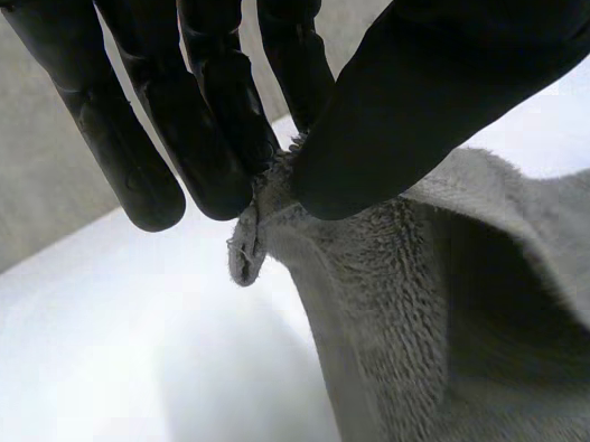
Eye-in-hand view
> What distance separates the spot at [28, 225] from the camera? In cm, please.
around 65.6 centimetres
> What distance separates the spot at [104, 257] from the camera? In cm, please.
around 54.6 centimetres
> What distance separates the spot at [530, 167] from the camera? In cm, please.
around 39.7 centimetres
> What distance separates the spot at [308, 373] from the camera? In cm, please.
around 26.6 centimetres
